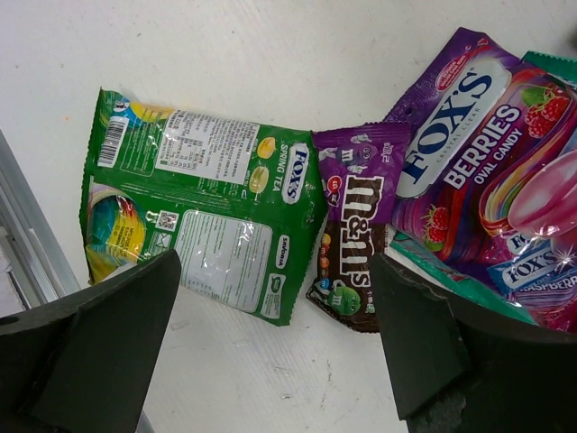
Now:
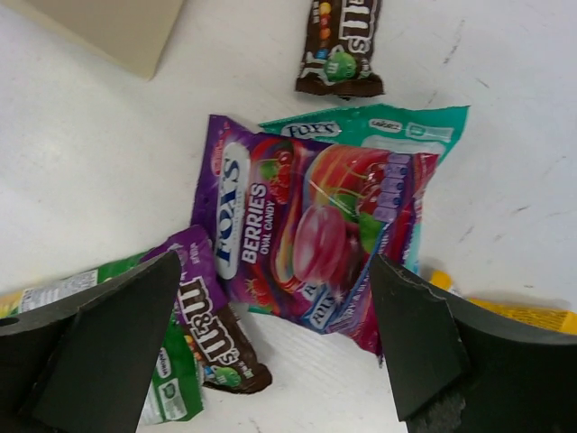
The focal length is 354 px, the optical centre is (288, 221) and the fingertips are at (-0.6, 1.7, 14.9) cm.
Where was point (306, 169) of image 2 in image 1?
out of view
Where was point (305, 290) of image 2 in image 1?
[511, 240]
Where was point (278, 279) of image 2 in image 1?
[482, 215]
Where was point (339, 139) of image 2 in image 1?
out of view
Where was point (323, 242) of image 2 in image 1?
[569, 195]
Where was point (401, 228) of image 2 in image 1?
out of view
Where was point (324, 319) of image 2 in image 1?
[525, 278]
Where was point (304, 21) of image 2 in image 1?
out of view
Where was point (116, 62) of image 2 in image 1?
out of view
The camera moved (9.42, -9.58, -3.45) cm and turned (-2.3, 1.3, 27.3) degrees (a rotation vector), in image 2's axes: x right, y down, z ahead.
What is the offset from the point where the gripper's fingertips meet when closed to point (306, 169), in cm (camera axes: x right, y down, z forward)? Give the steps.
Match in image 1: out of view, so can't triangulate
Depth ≈ 21.3 cm
Right of the camera = (x − centre x) × depth / focal length = (306 − 288) × 21.3 / 354 = 1.1 cm
Down from the camera = (y − centre y) × depth / focal length = (169 − 221) × 21.3 / 354 = -3.1 cm
From the fingertips = (right, down, depth) − fingertips = (1.1, -3.1, 21.3) − (-0.6, 1.7, 14.9) = (1.7, -4.8, 6.4) cm
Would closing now pinch that exact spot? no
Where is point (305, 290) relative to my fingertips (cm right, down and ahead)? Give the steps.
Match in image 1: (511, 240)
Lens distortion: small
With the camera's turn undone = (511, 240) rotated by (2.3, -1.3, -27.3) degrees = (482, 125)
Shift in x = 482 − 305 = 177 px
Pixels from centre = 482 − 288 = 194 px
Depth = (focal length × move right − pixels from centre × move ahead) / shift = (354 × 9.42 − 194 × (-3.45)) / 177 = (3334.68 − (-669.3)) / 177 = 4003.98 / 177 = 22.6 cm
Right of the camera = (x − centre x) × depth / focal length = (305 − 288) × 22.6 / 354 = 1.1 cm
Down from the camera = (y − centre y) × depth / focal length = (290 − 221) × 22.6 / 354 = 4.4 cm
From the fingertips = (right, down, depth) − fingertips = (1.1, 4.4, 22.6) − (-0.6, 1.7, 14.9) = (1.7, 2.7, 7.7) cm
Would closing now pinch that exact spot? no
